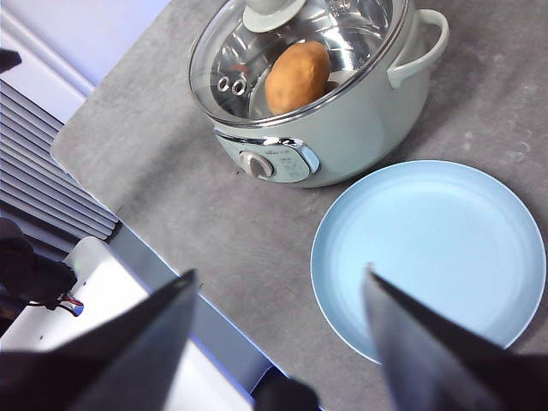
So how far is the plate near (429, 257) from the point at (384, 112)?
approx 14.4 cm
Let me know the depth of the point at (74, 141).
The depth is 75.9 cm.
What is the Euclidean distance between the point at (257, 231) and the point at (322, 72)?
The distance is about 19.9 cm.
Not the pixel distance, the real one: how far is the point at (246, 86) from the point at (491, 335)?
Around 37.6 cm.
